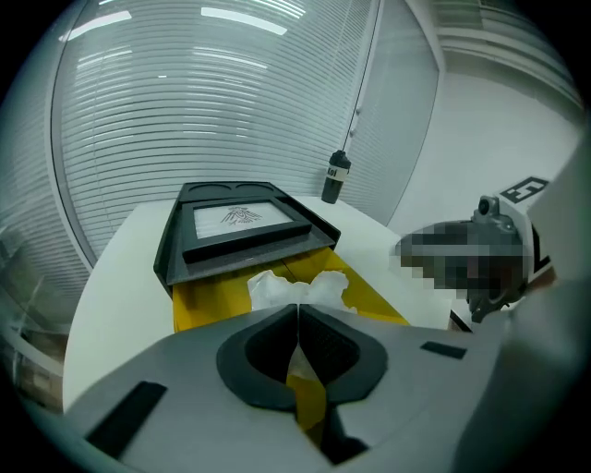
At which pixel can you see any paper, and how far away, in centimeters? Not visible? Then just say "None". (297,285), 13 centimeters
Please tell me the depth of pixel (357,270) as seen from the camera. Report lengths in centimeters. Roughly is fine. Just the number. 25
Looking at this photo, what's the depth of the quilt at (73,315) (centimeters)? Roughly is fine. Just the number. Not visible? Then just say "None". None
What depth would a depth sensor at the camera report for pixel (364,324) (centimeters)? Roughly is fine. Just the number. 6
